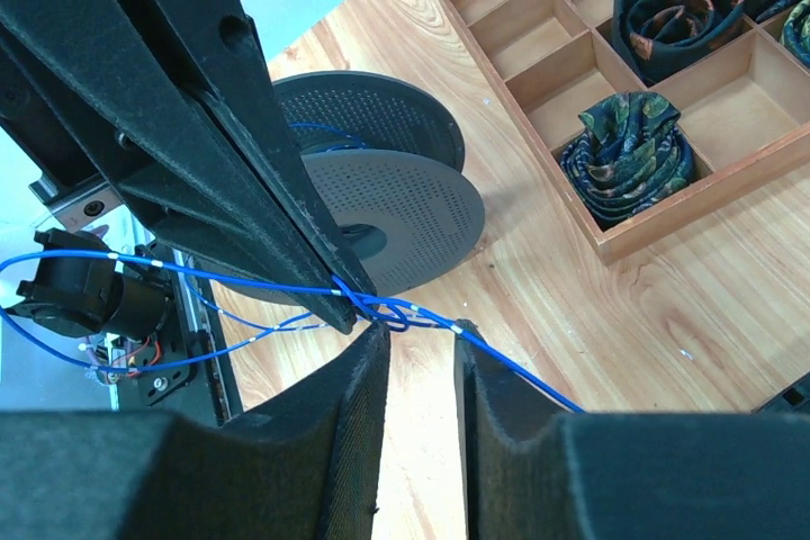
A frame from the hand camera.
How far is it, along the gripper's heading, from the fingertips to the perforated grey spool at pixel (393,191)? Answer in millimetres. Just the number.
148
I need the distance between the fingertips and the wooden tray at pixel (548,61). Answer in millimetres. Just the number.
338
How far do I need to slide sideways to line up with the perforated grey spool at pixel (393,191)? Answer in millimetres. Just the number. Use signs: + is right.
-26
